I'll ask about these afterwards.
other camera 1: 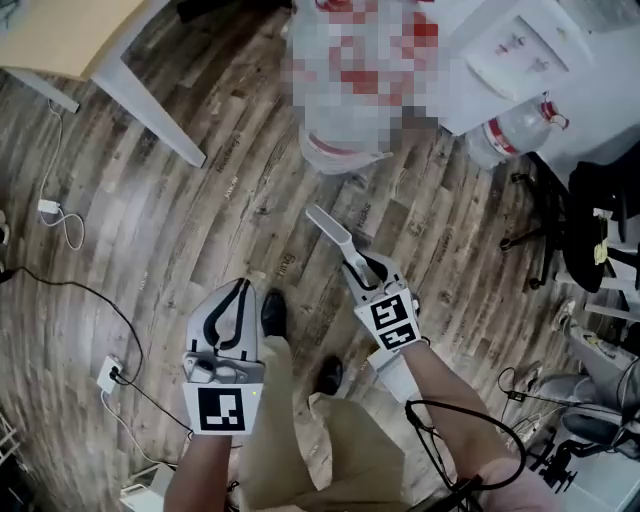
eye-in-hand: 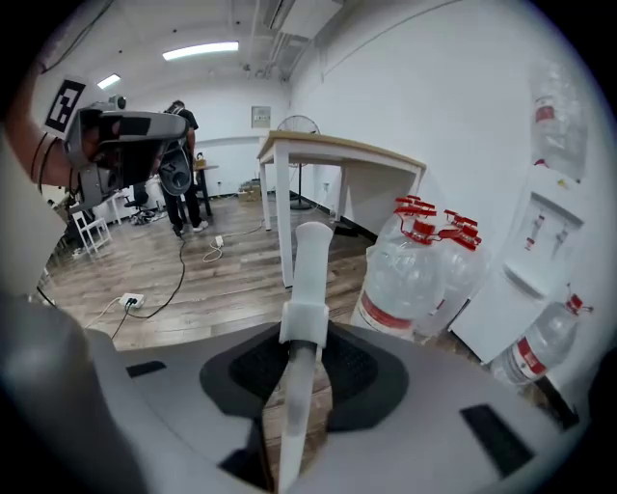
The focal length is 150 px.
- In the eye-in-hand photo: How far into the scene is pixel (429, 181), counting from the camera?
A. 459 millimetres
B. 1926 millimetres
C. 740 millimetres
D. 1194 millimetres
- C
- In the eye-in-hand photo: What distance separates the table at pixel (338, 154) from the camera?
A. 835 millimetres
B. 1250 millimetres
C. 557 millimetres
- C
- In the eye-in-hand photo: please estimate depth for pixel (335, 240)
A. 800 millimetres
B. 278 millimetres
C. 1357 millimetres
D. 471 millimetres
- C
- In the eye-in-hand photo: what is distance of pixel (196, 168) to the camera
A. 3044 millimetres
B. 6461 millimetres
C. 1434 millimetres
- C
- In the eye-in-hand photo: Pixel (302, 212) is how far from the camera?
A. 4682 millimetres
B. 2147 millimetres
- B
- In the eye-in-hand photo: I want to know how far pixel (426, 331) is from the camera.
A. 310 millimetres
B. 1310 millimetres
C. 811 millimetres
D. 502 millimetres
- D
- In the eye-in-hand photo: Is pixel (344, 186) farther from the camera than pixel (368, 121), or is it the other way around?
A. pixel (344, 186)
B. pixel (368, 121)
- A
